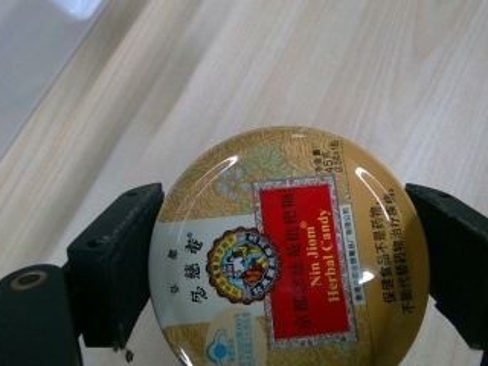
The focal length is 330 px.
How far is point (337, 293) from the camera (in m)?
0.075
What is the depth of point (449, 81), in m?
0.171
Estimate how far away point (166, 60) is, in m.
0.170
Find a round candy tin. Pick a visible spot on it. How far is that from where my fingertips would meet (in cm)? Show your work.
Where the fingertips would meet: pixel (281, 205), depth ≈ 11.4 cm
Round candy tin: pixel (290, 256), depth ≈ 7.6 cm
Ahead = object depth - fingertip depth = 7.6 - 11.4 = -3.8 cm
Right of the fingertips ≈ -0.1 cm
Down from the fingertips ≈ 1.0 cm
Straight-line distance = sqrt(ahead^2 + right^2 + down^2) = sqrt((-3.8)^2 + (-0.1)^2 + 1.0^2) = 3.9 cm
